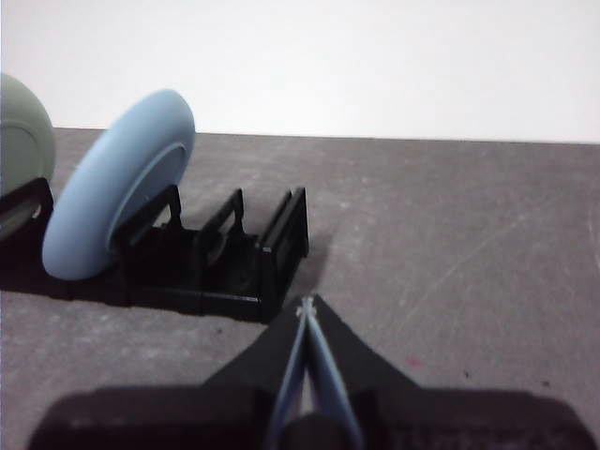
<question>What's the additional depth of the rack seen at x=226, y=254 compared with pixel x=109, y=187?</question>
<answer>12.0 cm</answer>
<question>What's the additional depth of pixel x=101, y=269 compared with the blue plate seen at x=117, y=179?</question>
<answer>6.8 cm</answer>
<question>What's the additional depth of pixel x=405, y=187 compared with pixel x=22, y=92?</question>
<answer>16.2 cm</answer>
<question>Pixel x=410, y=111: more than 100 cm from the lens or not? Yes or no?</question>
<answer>No</answer>
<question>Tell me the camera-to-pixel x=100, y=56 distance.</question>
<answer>83.3 cm</answer>
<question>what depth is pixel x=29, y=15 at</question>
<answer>82.7 cm</answer>
